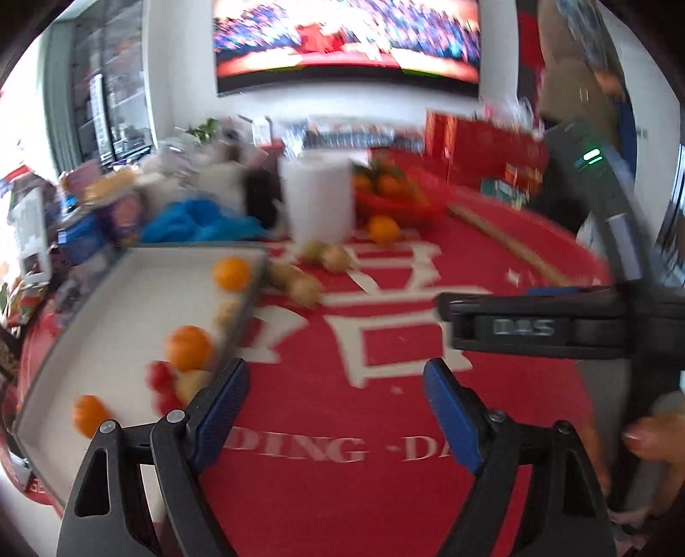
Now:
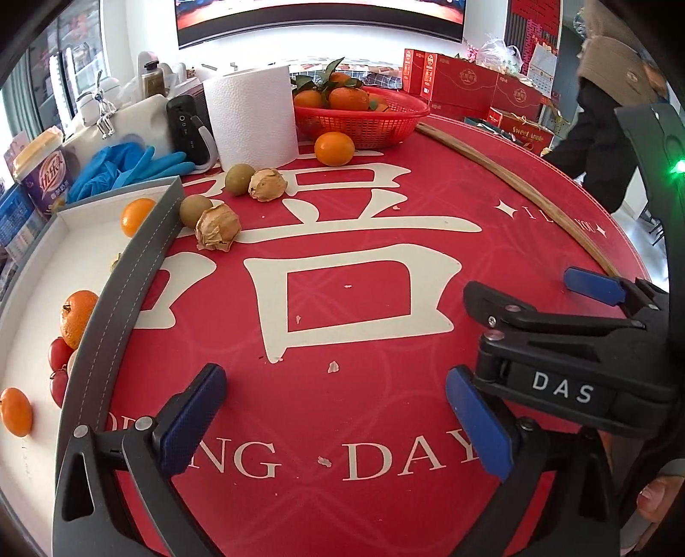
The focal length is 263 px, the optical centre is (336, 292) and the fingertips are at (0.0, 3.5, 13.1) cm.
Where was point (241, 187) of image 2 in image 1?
[315, 258]
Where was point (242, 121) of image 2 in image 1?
[314, 204]
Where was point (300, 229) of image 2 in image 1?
[364, 296]
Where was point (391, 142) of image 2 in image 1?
[426, 222]
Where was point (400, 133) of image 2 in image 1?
[433, 217]
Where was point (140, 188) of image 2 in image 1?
[228, 247]
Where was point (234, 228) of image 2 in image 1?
[318, 292]
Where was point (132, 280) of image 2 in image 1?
[241, 324]
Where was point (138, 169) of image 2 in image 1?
[218, 227]
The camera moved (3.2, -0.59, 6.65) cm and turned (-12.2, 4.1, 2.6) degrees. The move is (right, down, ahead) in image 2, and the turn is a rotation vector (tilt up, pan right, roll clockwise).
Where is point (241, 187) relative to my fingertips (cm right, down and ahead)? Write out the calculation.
Same point in image 1: (315, 258)
Lens distortion: too large to triangulate
Depth ≈ 18.7 cm
Right of the camera ≈ -7.5 cm
Down from the camera ≈ -8.3 cm
From the fingertips = (right, down, depth) − fingertips = (-7.5, -8.3, 18.7) − (0.0, 3.5, 13.1) = (-7.5, -11.8, 5.6) cm
If I closed now, would that point be between the fingertips? no
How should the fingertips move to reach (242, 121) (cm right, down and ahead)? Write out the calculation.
Same point in image 1: (314, 204)
Lens distortion: too large to triangulate
Depth ≈ 17.7 cm
Right of the camera ≈ -7.8 cm
Down from the camera ≈ -14.4 cm
From the fingertips = (right, down, depth) − fingertips = (-7.8, -14.4, 17.7) − (0.0, 3.5, 13.1) = (-7.8, -17.9, 4.6) cm
If I closed now, would that point be between the fingertips? no
